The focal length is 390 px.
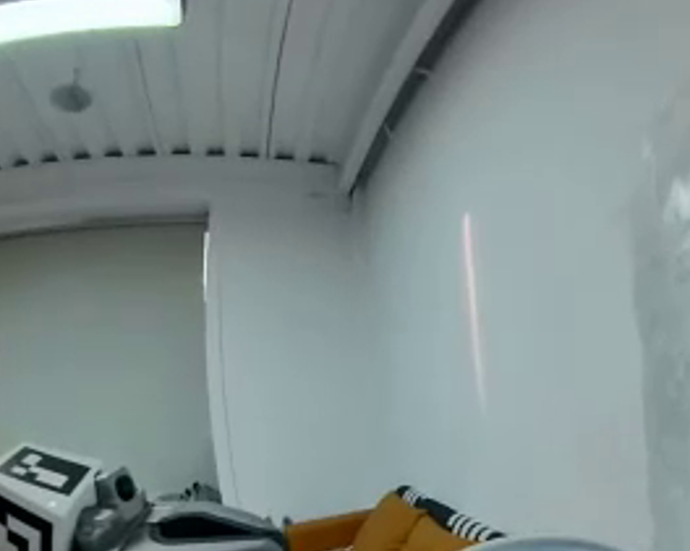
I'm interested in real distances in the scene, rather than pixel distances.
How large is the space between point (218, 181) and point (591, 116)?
2749 millimetres

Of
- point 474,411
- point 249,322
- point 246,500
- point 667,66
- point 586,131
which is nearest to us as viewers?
point 667,66

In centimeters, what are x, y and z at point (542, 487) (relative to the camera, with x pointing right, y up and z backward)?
(50.6, -57.4, -88.5)

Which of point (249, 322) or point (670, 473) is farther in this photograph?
point (249, 322)

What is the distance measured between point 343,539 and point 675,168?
87.82 inches

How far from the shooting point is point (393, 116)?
2.591 m

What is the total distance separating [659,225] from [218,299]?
2891 mm

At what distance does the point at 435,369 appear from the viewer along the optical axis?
1.673 meters

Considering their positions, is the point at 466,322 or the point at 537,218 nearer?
the point at 537,218

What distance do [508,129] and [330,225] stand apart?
200.2 cm

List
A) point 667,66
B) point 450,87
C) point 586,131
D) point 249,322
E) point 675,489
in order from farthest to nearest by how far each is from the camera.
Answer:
point 249,322
point 450,87
point 586,131
point 667,66
point 675,489

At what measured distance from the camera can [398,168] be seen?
7.938ft

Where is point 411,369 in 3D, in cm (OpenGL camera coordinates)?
(31.1, -45.7, -195.7)

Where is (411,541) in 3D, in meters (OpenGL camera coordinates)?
(0.184, -1.041, -1.361)

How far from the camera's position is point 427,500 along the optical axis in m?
1.622

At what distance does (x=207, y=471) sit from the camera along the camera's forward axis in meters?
2.702

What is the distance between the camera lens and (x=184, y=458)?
2.723 m

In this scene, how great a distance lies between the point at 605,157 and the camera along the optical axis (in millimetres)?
822

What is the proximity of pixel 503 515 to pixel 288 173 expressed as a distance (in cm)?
281.0

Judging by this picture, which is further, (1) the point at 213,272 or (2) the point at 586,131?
(1) the point at 213,272

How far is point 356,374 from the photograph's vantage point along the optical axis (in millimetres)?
2772

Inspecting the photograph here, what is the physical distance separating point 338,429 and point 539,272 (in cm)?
199.9

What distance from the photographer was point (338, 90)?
2.568m
